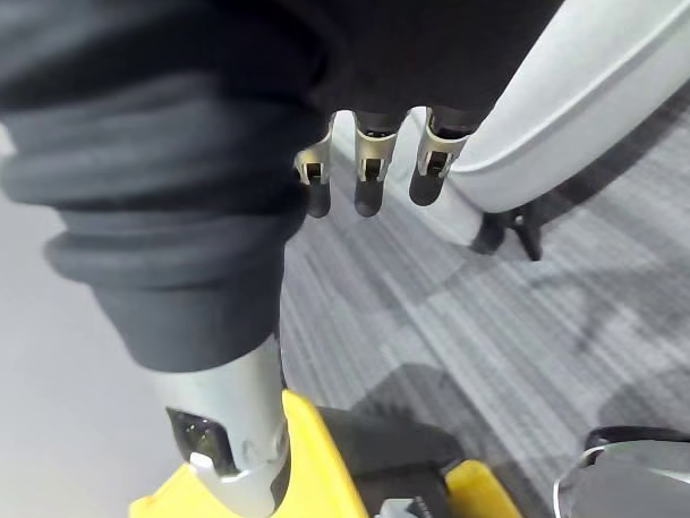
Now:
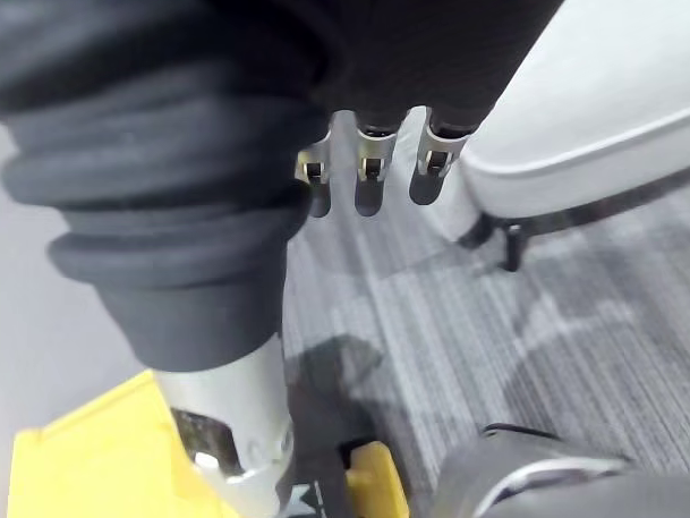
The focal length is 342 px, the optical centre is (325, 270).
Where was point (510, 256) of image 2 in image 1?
[528, 248]
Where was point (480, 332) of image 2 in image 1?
[529, 324]
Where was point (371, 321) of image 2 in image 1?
[421, 346]
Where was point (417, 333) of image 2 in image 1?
[469, 344]
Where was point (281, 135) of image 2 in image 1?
on the gripper
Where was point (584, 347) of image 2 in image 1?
[632, 307]
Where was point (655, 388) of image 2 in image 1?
out of view
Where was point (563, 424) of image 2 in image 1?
[644, 387]
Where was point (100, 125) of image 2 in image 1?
on the gripper
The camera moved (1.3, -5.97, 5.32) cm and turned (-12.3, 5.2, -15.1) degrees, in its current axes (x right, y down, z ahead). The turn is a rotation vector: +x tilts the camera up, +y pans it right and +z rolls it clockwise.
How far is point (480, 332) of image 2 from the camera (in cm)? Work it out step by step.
Match in image 1: (529, 324)
Lens distortion: small
Without the rotation = (529, 324) rotated by (12.3, -5.2, 15.1) degrees = (475, 294)
Shift in y = 294 − 332 = -38 px
Pixels from centre = 294 − 270 = 24 px
Depth = (focal length × move down − pixels from centre × move ahead) / shift = (342 × (-5.97) − 24 × 5.32) / (-38) = (-2041.74 − 127.68) / (-38) = -2169.42 / (-38) = 57.1 cm
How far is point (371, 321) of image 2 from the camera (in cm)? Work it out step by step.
Match in image 1: (421, 346)
Lens distortion: small
Without the rotation = (421, 346) rotated by (12.3, -5.2, 15.1) degrees = (374, 289)
Shift in y = 289 − 321 = -32 px
Pixels from centre = 289 − 270 = 19 px
Depth = (focal length × move down − pixels from centre × move ahead) / shift = (342 × (-5.97) − 19 × 5.32) / (-32) = (-2041.74 − 101.08) / (-32) = -2142.82 / (-32) = 67.0 cm
